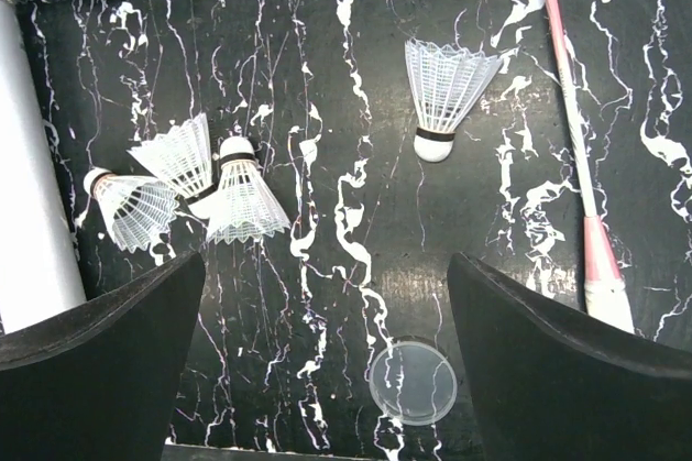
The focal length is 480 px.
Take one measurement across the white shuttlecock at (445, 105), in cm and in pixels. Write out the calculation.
Real span ≈ 7.6 cm
Opposite edges: (437, 161), (454, 49)
Span in the image = √((454 - 437)² + (161 - 49)²) = 113 px
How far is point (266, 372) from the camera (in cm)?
40.0
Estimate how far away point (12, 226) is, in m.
0.38
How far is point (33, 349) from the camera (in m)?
0.07
